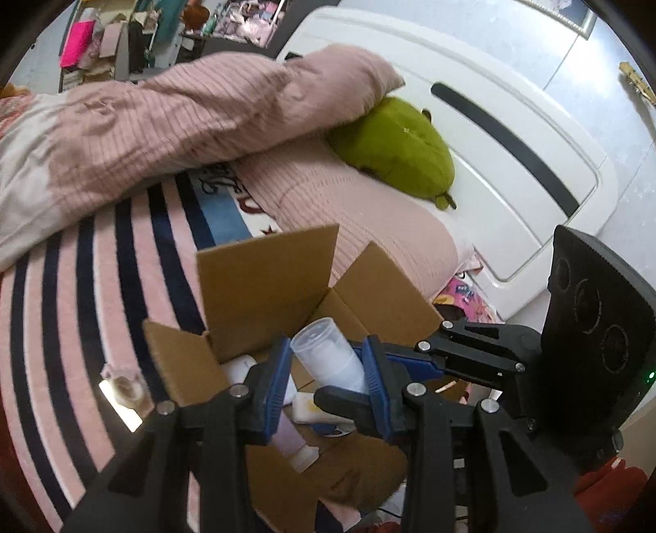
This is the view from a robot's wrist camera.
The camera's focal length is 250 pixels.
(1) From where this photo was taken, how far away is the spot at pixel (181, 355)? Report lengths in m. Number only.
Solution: 0.120
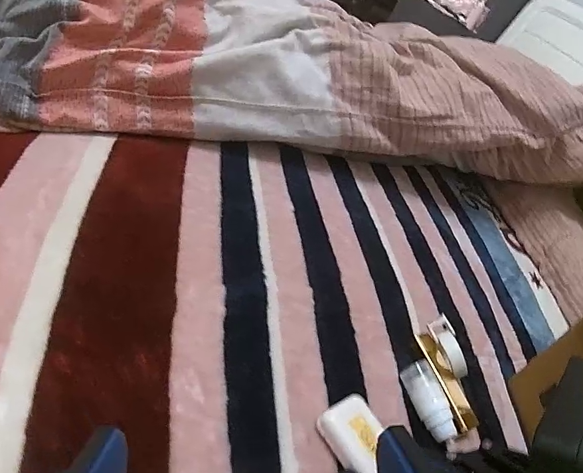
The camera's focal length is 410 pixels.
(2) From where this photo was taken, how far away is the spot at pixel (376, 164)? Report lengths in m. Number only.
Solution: 0.563
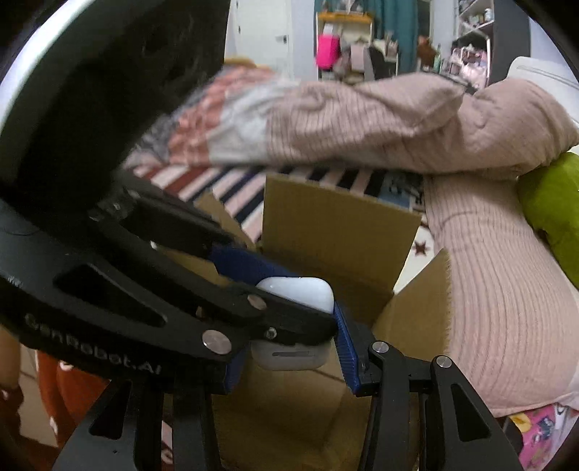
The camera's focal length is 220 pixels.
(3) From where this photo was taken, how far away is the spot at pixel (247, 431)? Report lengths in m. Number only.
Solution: 0.177
